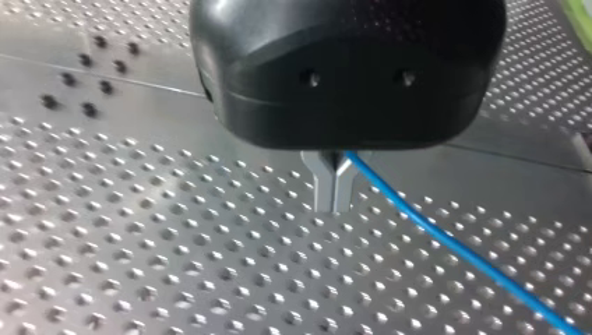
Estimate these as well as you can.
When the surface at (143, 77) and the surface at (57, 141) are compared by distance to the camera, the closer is the surface at (57, 141).
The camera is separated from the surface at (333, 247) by 27.3 cm.
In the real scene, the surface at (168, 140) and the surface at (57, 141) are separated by 7.3 cm, point to point.
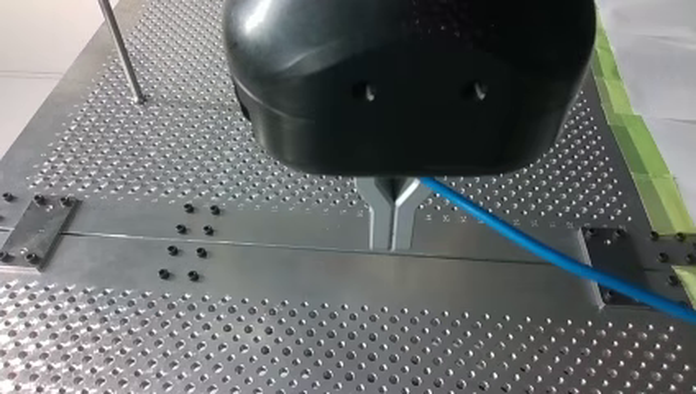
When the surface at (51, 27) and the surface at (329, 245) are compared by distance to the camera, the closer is the surface at (329, 245).
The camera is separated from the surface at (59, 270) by 51.9 cm.
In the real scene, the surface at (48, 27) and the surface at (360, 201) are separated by 162.5 cm, point to point.
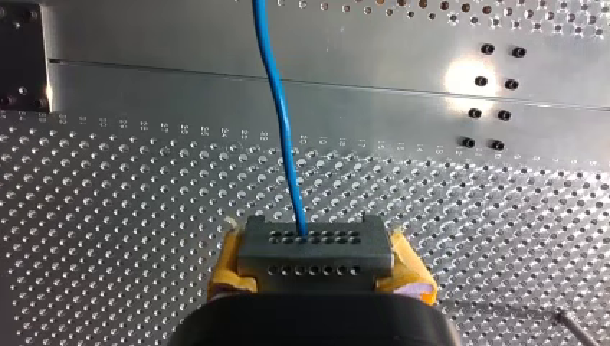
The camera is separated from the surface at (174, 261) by 48.0 cm.
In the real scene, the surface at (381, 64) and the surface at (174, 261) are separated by 30.3 cm, point to point.
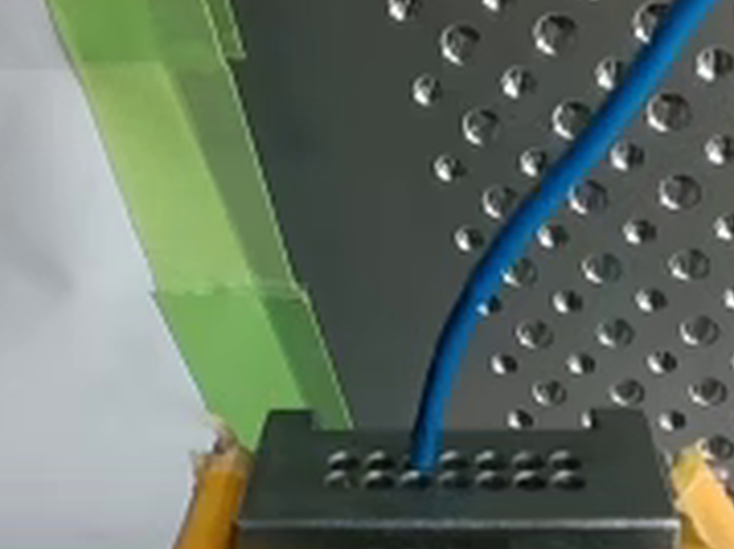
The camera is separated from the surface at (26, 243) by 34.2 cm.
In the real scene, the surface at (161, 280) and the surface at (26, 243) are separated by 4.0 cm, point to point.
